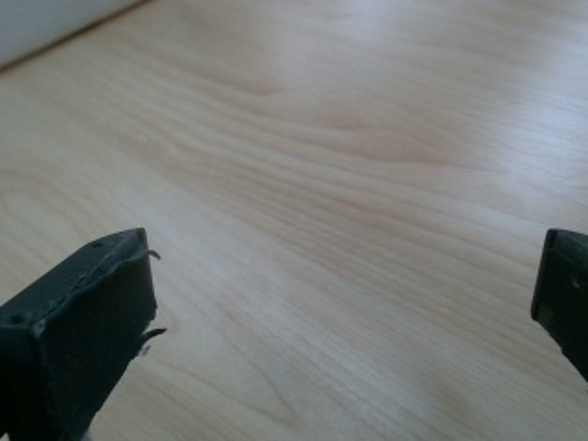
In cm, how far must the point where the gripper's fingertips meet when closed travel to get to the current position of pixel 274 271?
3.9

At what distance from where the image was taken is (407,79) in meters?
0.218

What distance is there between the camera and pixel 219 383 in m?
0.119

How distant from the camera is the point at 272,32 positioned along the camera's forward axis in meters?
0.252

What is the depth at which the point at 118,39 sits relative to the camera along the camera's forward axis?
0.249 metres

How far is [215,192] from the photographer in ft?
0.551

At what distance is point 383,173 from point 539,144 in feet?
0.261

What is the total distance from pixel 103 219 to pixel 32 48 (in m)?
0.147

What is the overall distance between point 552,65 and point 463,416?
213mm

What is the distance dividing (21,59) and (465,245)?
260 millimetres

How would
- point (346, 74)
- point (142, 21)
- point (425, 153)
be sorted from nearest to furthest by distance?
point (425, 153) → point (346, 74) → point (142, 21)

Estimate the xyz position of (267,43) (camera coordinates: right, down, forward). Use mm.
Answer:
(-16, -108, 243)

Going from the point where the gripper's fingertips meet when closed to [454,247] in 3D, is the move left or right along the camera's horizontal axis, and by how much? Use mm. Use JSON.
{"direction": "right", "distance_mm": 47}

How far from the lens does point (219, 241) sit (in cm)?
15.2

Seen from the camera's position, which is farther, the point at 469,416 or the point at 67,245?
the point at 67,245

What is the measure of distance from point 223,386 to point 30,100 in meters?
0.185

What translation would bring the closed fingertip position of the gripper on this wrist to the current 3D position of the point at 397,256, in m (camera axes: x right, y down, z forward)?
(0.025, 0.007, 0.034)

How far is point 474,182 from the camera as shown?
168mm

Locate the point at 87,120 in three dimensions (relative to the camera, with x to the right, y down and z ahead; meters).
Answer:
(-0.101, -0.049, 0.199)

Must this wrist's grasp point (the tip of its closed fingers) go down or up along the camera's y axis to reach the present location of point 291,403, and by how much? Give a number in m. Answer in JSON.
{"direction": "down", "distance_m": 0.046}

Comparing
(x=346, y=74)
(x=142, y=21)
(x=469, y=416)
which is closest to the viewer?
(x=469, y=416)

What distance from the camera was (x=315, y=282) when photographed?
0.140 metres

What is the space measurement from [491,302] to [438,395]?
39mm

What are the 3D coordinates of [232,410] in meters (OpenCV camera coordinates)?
(-0.017, 0.054, 0.115)

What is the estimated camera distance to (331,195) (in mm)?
165

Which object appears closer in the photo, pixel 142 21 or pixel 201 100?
pixel 201 100

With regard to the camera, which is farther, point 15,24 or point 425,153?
point 15,24
